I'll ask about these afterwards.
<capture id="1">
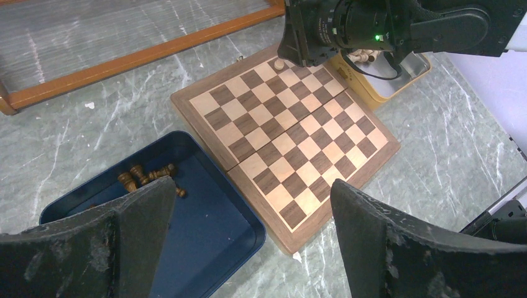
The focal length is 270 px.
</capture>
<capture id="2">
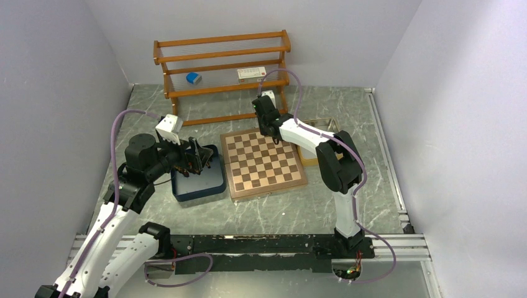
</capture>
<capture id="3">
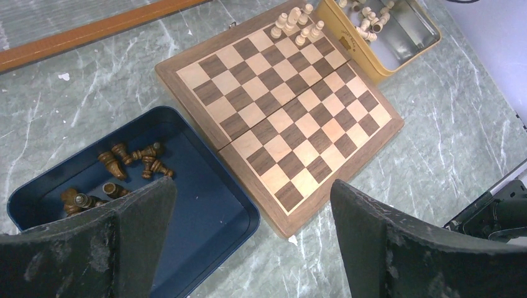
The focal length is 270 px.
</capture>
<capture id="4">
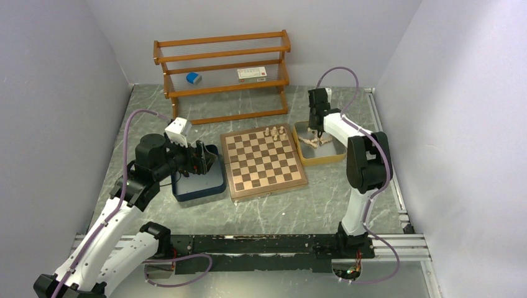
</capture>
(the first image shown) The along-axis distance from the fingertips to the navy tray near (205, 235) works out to 56 mm.
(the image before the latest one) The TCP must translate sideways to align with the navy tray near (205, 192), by 68 mm to the left.
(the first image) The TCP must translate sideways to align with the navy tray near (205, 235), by 71 mm to the left.
